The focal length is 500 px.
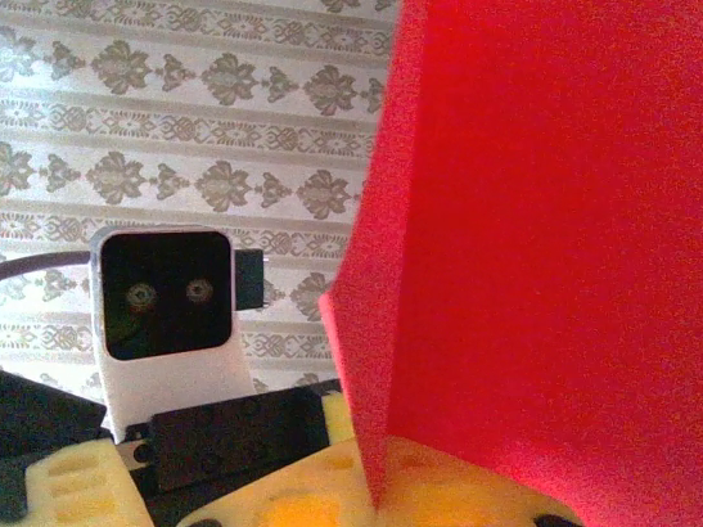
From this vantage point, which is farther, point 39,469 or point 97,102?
point 97,102

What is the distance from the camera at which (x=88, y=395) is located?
661mm

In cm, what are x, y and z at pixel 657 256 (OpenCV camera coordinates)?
(9.5, -0.2, 15.1)

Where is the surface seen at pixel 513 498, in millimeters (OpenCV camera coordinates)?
(22, 31, 66)

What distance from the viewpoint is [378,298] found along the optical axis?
0.299 feet

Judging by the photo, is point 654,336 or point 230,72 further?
point 230,72

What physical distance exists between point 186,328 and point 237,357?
2.2cm

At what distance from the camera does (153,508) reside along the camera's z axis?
6.00 inches

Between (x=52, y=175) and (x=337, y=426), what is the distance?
637mm

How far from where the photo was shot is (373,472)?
7.4cm

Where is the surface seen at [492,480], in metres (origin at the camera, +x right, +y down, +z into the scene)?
(0.020, 0.031, 0.071)

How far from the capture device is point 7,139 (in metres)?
0.640

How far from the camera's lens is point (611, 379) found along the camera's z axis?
0.148m

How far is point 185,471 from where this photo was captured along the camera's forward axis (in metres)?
0.158

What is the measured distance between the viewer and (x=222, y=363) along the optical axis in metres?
0.183

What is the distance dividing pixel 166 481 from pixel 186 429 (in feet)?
0.052

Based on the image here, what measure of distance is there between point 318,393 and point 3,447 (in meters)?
0.127

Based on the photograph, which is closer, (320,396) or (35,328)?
(320,396)

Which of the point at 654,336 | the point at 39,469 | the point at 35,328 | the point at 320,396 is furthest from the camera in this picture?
the point at 35,328

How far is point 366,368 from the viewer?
0.305 feet

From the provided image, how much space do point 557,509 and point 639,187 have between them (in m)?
0.125

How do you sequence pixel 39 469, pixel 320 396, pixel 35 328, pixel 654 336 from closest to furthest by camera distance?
pixel 39 469
pixel 654 336
pixel 320 396
pixel 35 328

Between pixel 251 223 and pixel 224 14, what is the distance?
27.6cm
